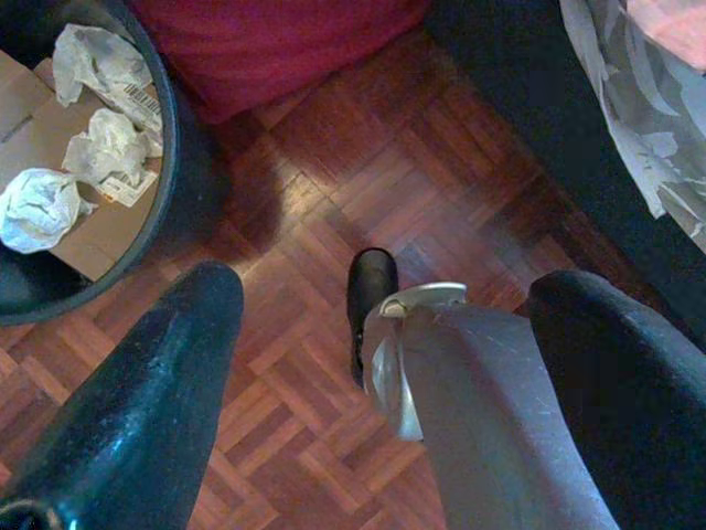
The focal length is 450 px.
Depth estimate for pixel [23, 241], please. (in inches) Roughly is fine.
17 inches
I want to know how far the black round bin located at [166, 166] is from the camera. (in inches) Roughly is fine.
14 inches
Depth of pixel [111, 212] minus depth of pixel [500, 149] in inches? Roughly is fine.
-6 inches
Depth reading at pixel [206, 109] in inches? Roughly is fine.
21 inches
